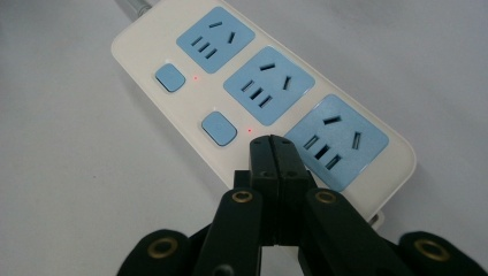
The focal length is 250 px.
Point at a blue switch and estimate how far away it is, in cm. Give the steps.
Position in the image: (218, 125)
Edges: (210, 137), (227, 120)
Size in pixels = sqrt((227 - 210)**2 + (137 - 120)**2) = 24 px
True size ~ 1.1 cm
Distance from the camera = focal length * true size / size in pixels = 250 * 1.1 / 24 = 11.5 cm
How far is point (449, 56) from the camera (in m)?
0.145
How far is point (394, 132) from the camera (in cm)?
10.9
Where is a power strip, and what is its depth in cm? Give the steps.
Position in the image: (236, 91)
Edges: (214, 170), (300, 59)
Size in pixels = sqrt((300 - 214)**2 + (170 - 59)**2) = 140 px
True size ~ 7.0 cm
Distance from the camera = focal length * true size / size in pixels = 250 * 7.0 / 140 = 12.5 cm
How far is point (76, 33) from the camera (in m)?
0.198
